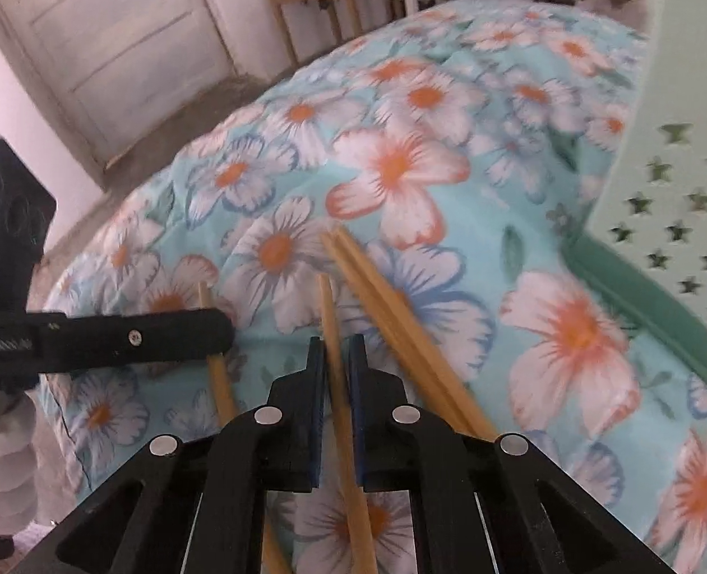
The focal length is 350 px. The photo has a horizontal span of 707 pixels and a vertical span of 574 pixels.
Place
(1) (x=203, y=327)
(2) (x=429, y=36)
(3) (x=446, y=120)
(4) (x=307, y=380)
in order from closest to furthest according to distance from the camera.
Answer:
1. (4) (x=307, y=380)
2. (1) (x=203, y=327)
3. (3) (x=446, y=120)
4. (2) (x=429, y=36)

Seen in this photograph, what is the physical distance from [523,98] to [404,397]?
18.1 centimetres

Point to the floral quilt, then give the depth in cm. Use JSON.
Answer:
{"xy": [400, 166], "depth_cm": 14.7}

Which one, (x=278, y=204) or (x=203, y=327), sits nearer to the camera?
(x=203, y=327)

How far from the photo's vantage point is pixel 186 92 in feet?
4.24

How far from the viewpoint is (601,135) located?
0.15 metres

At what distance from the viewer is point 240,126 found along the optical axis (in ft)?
0.64

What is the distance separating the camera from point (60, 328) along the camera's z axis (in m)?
0.08

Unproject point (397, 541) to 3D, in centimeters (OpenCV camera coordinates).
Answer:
(1.5, 8.3, 8.9)

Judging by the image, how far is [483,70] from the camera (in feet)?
0.59

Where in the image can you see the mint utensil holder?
(697, 211)

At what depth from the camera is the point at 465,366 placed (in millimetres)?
115

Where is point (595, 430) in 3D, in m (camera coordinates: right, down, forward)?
(0.085, 0.052, 0.092)

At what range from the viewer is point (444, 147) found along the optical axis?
0.15 m

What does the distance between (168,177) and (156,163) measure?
1.19 m

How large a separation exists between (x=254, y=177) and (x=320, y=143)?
0.04 meters

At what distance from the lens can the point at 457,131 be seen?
6.09 inches

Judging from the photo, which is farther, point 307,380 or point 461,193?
point 461,193
